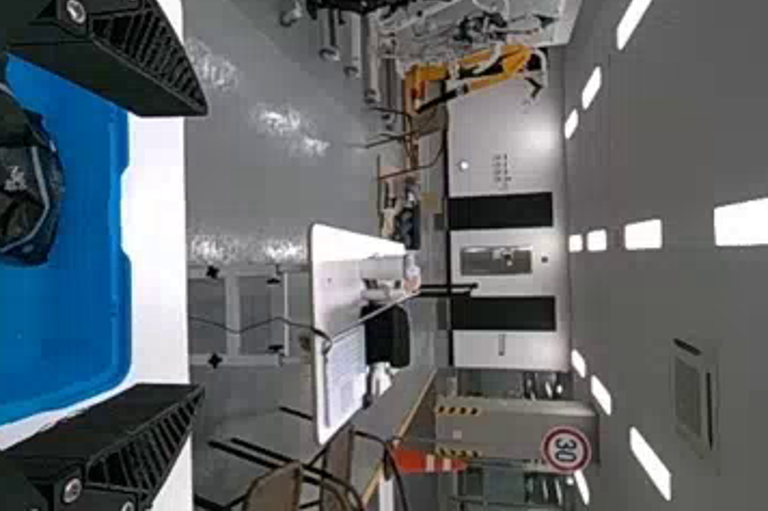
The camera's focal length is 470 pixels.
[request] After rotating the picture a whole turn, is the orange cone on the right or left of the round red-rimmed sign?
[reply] left
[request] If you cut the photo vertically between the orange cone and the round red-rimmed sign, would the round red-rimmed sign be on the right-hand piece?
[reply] yes
